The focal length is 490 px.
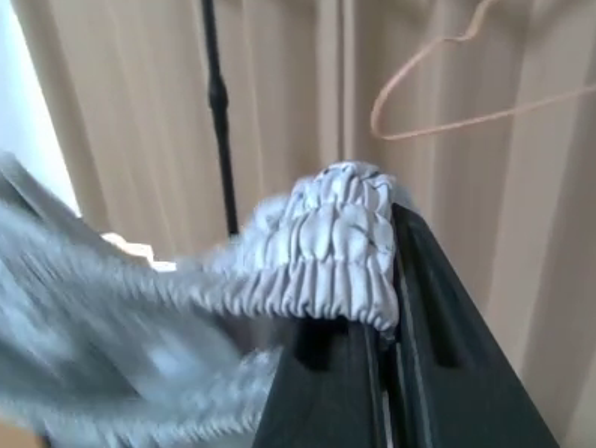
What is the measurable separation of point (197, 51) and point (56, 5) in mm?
638

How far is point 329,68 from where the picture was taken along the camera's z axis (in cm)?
80.5

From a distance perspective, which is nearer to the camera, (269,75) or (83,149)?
(269,75)

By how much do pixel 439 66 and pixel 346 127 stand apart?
196 millimetres

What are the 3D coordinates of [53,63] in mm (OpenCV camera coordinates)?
(-784, -517, 1639)

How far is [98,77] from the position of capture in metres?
1.460

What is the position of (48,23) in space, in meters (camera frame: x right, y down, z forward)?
(-0.745, -0.604, 1.530)

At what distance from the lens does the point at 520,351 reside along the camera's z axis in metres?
0.778

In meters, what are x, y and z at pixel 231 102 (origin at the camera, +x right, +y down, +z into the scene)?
(-0.129, -0.246, 1.005)

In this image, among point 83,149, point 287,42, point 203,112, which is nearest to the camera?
point 287,42

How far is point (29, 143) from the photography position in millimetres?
1897

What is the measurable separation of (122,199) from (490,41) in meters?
1.384

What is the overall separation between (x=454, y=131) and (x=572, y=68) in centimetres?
18.8

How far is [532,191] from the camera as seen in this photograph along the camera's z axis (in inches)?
26.22

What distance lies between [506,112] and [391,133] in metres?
0.219

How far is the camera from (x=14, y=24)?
171.8 cm

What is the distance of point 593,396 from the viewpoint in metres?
0.763

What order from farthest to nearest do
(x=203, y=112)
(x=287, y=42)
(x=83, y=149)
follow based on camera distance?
(x=83, y=149) → (x=203, y=112) → (x=287, y=42)

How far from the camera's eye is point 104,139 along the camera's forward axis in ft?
5.313

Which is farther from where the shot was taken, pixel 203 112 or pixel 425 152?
pixel 203 112

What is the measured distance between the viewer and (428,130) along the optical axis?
72.2cm

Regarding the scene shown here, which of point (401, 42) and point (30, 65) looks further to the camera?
point (30, 65)

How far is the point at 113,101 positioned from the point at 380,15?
3.165 feet
